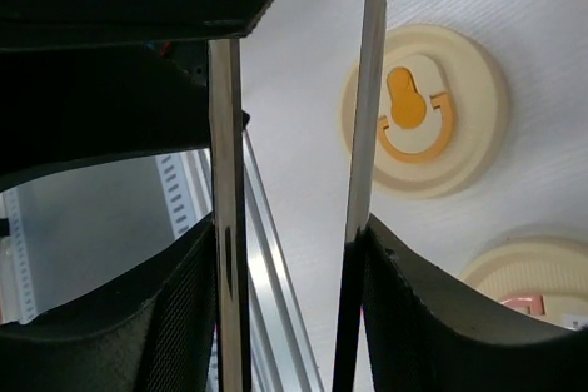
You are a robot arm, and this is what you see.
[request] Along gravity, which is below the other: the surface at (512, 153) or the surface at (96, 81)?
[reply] the surface at (512, 153)
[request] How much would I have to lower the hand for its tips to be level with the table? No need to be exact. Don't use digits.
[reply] twenty centimetres
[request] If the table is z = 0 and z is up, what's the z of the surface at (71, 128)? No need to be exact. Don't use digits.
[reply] twenty-four centimetres
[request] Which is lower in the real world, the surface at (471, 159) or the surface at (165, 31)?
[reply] the surface at (471, 159)
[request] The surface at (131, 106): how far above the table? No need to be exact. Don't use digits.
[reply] twenty-two centimetres
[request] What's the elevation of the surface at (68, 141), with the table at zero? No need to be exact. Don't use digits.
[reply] twenty-four centimetres
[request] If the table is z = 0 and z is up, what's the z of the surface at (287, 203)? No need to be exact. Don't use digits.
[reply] zero centimetres
